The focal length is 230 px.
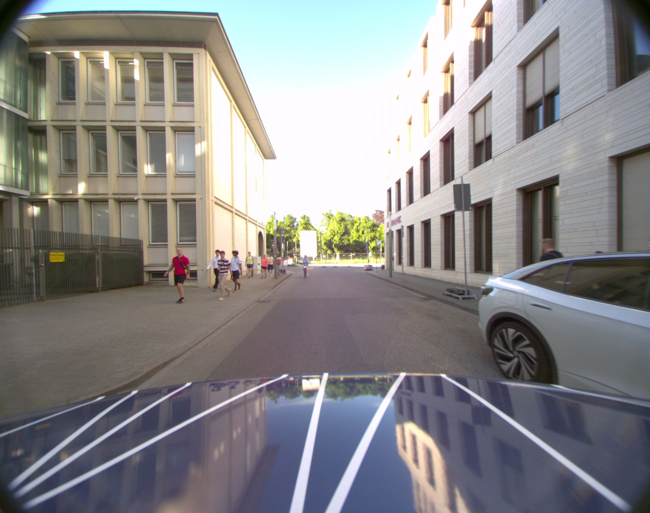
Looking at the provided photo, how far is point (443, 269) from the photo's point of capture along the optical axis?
1243 centimetres

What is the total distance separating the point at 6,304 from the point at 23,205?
7.91 meters

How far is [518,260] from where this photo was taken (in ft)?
25.1

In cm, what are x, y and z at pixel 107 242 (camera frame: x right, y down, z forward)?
(-831, -63, 868)

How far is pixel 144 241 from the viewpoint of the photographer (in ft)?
34.5

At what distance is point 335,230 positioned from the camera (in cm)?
4749

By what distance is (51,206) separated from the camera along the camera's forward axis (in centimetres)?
1025

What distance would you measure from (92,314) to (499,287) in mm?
9424

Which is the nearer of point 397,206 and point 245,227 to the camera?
point 245,227

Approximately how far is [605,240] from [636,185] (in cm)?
122

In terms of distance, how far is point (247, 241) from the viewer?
16405 mm

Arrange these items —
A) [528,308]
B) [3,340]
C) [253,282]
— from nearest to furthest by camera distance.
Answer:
[528,308] < [3,340] < [253,282]

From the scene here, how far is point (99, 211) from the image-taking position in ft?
34.9

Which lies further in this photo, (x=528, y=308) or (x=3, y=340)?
(x=3, y=340)

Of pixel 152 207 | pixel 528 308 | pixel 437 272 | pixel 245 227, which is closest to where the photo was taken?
pixel 528 308

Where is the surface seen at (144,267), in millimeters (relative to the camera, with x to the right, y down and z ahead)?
(-8362, 400, 10524)

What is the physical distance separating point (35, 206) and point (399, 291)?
17.4 metres

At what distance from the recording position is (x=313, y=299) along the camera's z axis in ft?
29.2

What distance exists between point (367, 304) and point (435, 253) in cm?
730

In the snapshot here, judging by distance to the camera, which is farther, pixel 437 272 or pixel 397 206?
pixel 397 206

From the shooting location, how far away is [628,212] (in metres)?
5.08

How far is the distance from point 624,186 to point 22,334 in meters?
13.2

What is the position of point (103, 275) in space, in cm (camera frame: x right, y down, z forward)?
(-838, 61, 859)
